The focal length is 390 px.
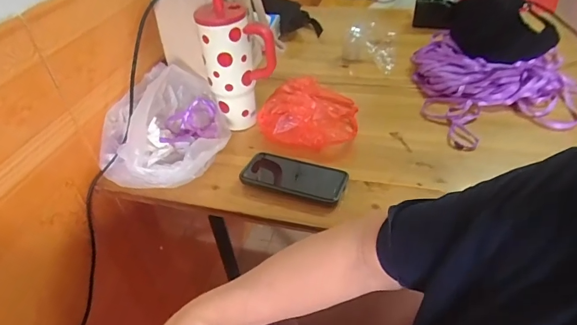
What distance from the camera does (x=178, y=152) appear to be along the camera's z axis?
0.67 meters

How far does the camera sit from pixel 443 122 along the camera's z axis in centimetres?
71.5

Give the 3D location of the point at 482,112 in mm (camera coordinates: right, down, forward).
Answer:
(364, -94, 735)

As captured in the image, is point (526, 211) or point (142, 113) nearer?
point (526, 211)

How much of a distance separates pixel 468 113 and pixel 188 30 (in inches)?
21.25

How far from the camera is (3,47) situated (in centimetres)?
49.1

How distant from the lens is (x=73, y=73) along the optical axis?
0.63 m

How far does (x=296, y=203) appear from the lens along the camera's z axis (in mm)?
588

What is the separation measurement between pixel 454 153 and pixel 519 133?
13.1cm

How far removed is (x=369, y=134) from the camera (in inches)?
27.68

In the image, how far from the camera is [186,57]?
778 mm

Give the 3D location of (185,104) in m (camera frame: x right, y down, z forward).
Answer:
(-0.201, -0.112, 0.763)

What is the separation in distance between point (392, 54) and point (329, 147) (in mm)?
373

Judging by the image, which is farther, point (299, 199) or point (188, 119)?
point (188, 119)

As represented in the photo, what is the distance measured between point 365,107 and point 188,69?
14.31 inches

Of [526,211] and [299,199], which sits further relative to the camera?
[299,199]

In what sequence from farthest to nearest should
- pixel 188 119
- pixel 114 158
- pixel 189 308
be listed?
pixel 188 119
pixel 114 158
pixel 189 308

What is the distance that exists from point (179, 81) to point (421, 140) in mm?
457

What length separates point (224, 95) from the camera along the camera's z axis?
2.272ft

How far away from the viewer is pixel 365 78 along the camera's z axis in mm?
851

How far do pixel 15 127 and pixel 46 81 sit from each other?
81 mm

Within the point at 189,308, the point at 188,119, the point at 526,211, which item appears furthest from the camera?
the point at 188,119

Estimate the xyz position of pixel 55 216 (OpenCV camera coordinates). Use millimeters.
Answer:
(-363, 84, 612)
